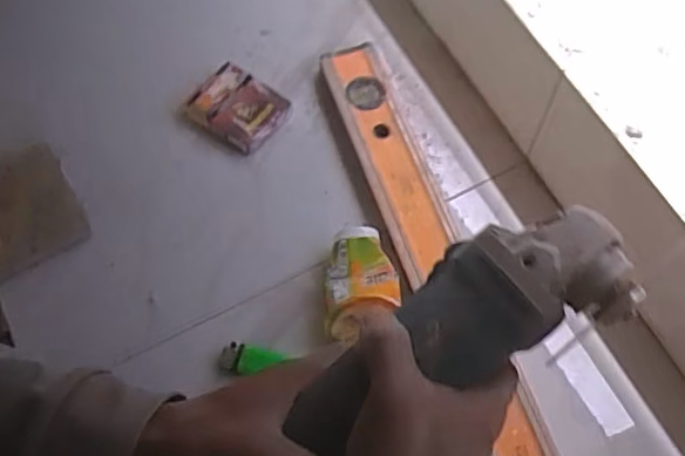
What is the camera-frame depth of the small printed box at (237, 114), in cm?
70.4
